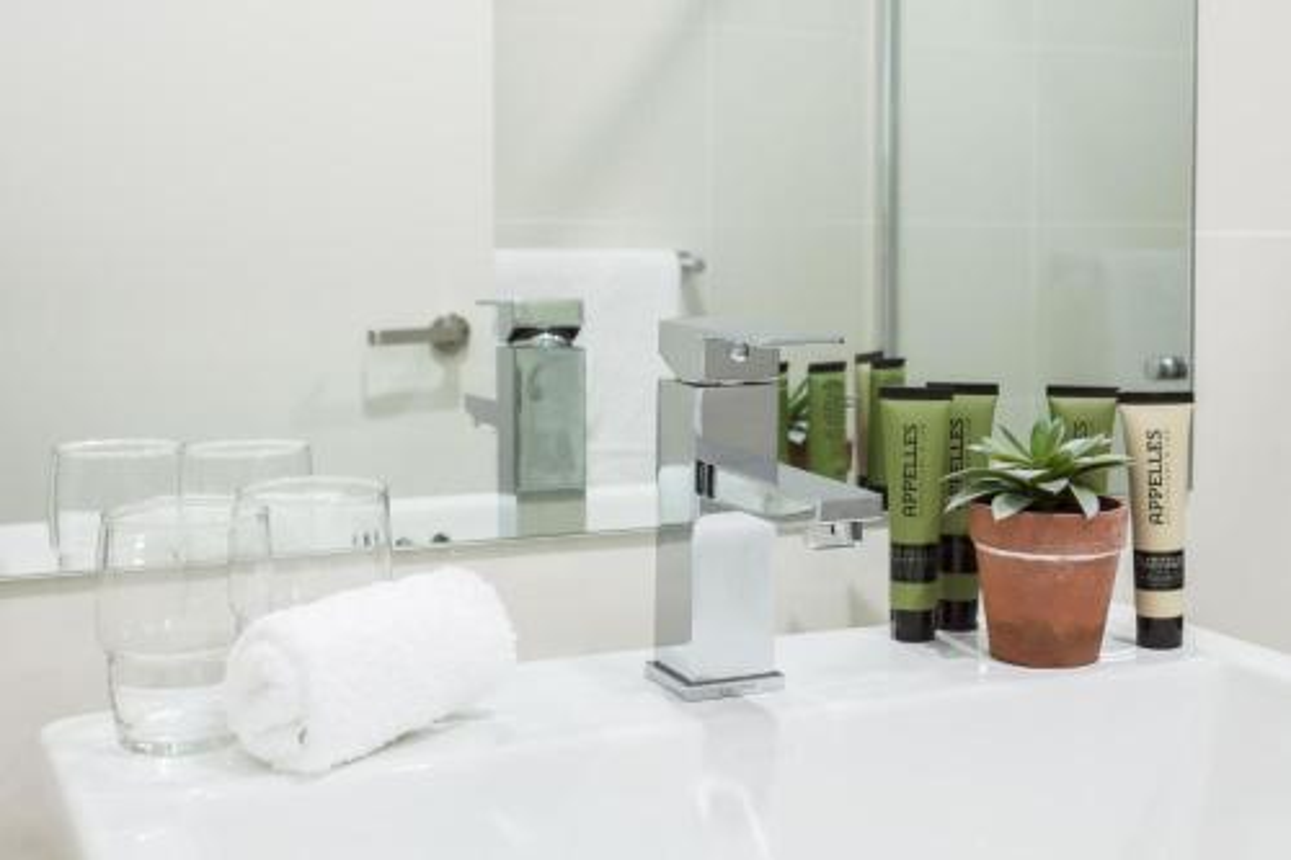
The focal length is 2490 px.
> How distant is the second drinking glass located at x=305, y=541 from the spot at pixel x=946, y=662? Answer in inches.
approx. 11.3 inches
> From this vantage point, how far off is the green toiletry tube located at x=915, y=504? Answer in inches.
approx. 43.2 inches
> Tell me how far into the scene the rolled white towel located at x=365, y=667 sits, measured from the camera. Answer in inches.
approx. 36.3 inches
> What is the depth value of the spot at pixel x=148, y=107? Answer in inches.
approx. 41.3 inches
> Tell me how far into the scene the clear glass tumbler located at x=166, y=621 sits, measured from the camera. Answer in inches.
approx. 37.6 inches
